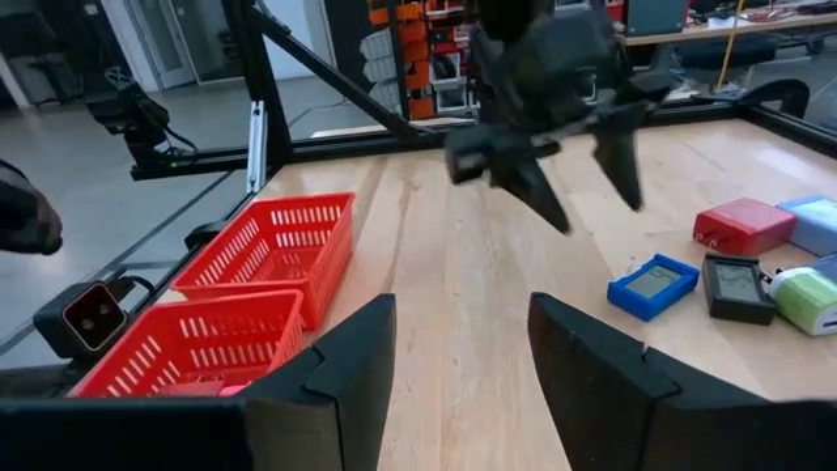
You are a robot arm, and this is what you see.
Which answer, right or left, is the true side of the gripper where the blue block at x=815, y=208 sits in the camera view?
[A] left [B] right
[B]
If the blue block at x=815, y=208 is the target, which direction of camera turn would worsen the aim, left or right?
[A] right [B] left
[B]
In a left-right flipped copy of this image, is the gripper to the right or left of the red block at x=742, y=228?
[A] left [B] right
[B]
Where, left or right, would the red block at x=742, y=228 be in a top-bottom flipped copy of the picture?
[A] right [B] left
[A]
